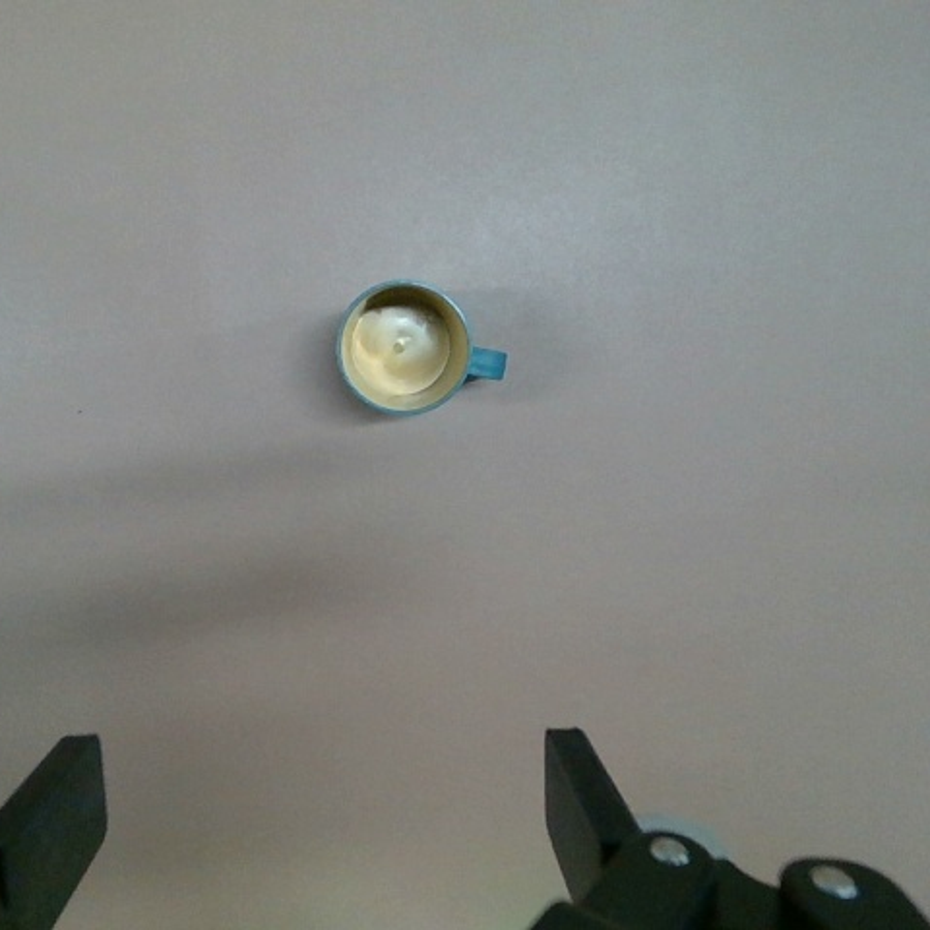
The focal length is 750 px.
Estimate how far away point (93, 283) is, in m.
0.542
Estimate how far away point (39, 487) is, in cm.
56.8
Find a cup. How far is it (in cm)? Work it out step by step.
Position in the image: (405, 353)
Endpoints: (364, 402), (458, 308)
Apparent span = sqrt((458 - 364)^2 + (402 - 308)^2) = 133 px
True span ≈ 9.2 cm
Distance = focal length * true span / apparent span = 750 * 9.2 / 133 = 51.9 cm
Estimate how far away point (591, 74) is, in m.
0.516
